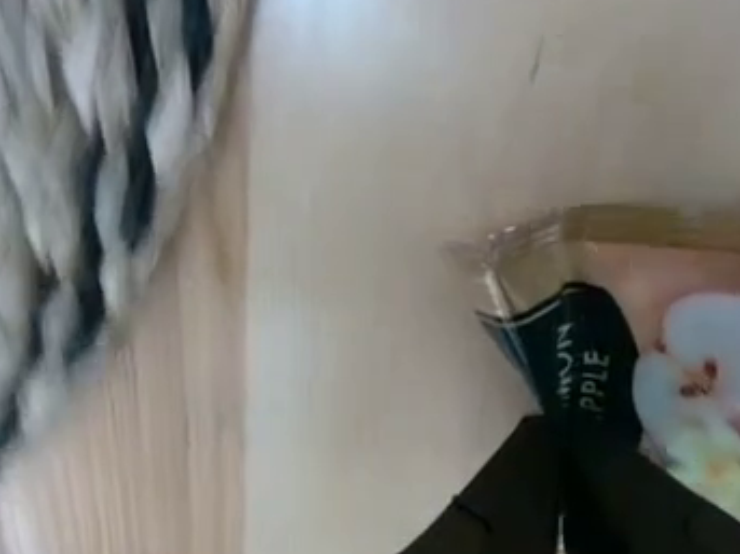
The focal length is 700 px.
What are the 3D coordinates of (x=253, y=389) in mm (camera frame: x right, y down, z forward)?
(-16, 16, 103)

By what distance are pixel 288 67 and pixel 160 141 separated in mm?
18

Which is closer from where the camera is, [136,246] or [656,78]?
[656,78]

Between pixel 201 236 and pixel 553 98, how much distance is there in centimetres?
4.7

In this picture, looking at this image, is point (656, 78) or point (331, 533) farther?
point (331, 533)

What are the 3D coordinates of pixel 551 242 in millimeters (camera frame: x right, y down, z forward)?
(23, -4, 86)

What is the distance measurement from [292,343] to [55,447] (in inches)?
1.69

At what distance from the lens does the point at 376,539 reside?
11.1 centimetres

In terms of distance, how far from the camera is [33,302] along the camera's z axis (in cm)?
10.3

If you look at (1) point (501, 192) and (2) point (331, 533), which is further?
(2) point (331, 533)

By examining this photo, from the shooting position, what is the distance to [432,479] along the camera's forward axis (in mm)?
104

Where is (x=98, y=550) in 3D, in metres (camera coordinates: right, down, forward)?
(-0.044, 0.045, 0.121)

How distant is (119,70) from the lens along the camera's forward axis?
88 millimetres

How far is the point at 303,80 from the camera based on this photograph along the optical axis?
84 mm

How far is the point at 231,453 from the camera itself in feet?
0.355

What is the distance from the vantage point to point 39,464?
116 mm

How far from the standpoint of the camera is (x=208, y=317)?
3.92 inches

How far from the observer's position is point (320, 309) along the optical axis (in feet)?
0.314

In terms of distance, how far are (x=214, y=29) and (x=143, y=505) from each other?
0.241ft

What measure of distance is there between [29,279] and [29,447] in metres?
0.029
